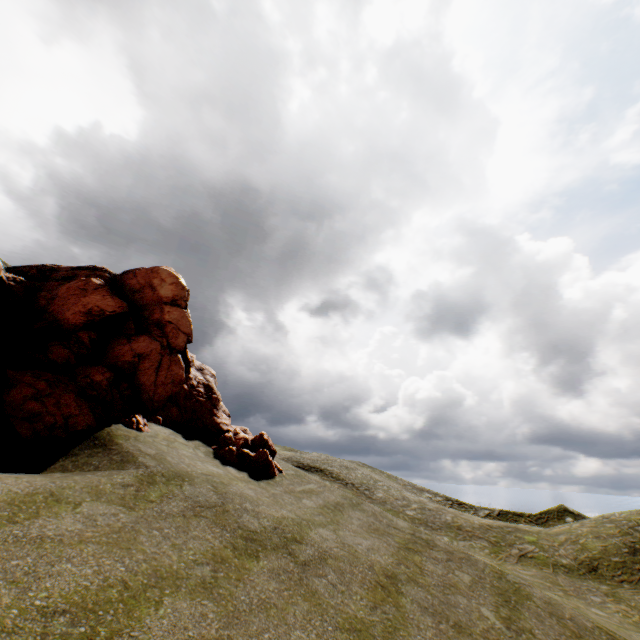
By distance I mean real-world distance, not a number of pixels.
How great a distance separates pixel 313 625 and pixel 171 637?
308 cm

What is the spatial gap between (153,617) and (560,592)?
24.1 meters

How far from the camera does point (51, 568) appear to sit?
17.5 ft

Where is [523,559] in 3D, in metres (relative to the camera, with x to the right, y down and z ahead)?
(14.94, 17.59, 23.50)

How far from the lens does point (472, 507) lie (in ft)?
160

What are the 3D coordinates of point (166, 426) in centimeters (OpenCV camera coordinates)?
(-738, 512, 1539)

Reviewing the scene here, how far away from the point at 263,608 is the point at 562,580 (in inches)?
960

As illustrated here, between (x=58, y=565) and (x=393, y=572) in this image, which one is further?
(x=393, y=572)

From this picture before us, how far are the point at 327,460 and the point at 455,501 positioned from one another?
81.0 feet

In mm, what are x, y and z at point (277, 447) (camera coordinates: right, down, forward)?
(-8189, 24566, 61656)

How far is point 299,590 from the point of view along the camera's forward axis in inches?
299

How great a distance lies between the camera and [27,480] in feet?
25.1

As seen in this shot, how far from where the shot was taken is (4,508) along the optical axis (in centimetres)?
631

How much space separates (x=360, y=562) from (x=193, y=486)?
5630 mm

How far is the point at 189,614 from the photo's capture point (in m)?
5.68

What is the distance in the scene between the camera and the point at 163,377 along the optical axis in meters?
16.0

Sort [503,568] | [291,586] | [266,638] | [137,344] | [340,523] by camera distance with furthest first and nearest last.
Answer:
[503,568]
[137,344]
[340,523]
[291,586]
[266,638]

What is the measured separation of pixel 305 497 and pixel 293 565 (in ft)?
16.9

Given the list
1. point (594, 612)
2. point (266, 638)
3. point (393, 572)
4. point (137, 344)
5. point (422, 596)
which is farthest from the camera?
point (594, 612)

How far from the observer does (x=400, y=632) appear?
294 inches

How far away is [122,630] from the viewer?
190 inches

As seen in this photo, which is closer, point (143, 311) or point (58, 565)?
point (58, 565)

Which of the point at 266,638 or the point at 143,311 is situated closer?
the point at 266,638
